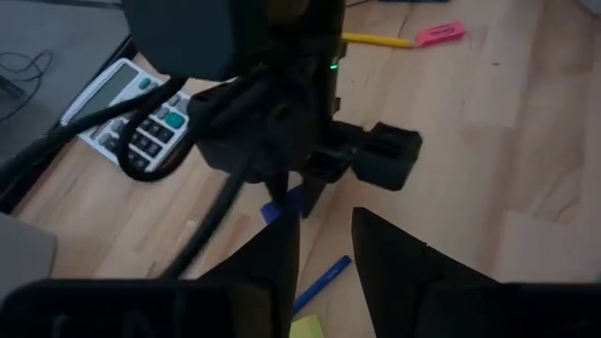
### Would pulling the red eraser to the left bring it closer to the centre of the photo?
yes

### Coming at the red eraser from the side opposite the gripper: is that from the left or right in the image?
right

